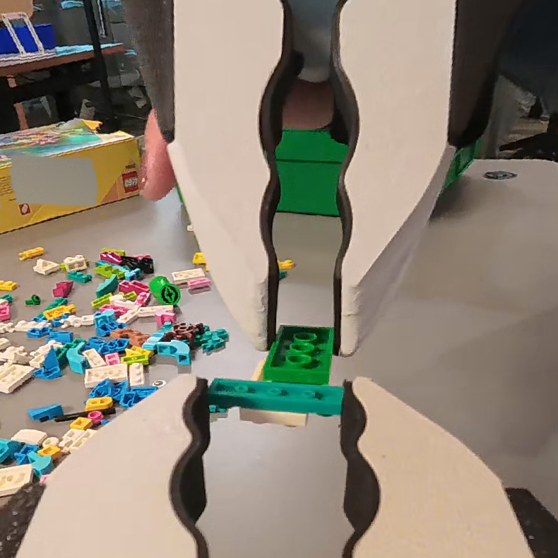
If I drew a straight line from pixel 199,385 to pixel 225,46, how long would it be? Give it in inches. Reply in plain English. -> ~3.2 inches
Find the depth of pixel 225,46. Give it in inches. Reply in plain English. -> That's 6.0 inches.
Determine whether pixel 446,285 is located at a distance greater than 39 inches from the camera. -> No
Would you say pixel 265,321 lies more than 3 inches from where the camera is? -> Yes
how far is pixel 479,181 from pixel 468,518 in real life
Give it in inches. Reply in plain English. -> Just about 25.1 inches.
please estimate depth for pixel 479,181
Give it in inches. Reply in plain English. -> Roughly 26.5 inches.
